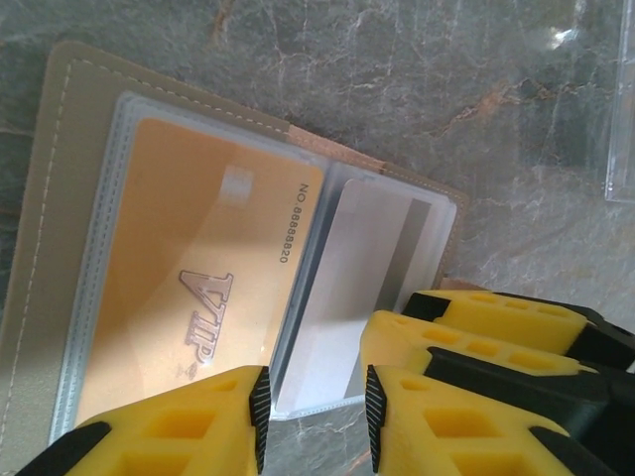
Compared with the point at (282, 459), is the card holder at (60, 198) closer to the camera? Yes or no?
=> yes
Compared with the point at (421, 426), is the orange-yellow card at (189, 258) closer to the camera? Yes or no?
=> no
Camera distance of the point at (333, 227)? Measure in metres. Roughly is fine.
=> Roughly 0.13 m from the viewpoint.
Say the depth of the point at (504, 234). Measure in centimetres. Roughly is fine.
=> Close to 21 cm.
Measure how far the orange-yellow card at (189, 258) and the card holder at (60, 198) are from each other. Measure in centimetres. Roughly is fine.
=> Straight line: 3 cm.
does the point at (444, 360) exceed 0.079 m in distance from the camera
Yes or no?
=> yes
